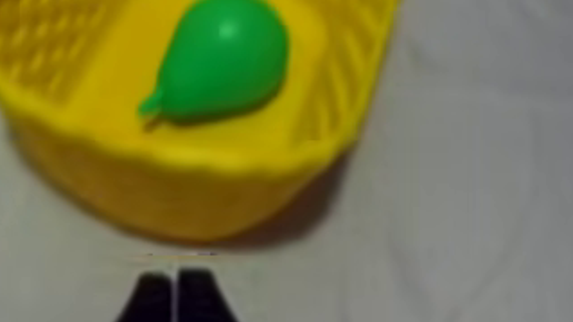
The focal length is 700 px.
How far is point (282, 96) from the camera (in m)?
0.402
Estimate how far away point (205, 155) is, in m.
0.256
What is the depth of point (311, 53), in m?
0.416
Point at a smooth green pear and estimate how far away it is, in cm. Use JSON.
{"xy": [221, 76], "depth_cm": 36.6}
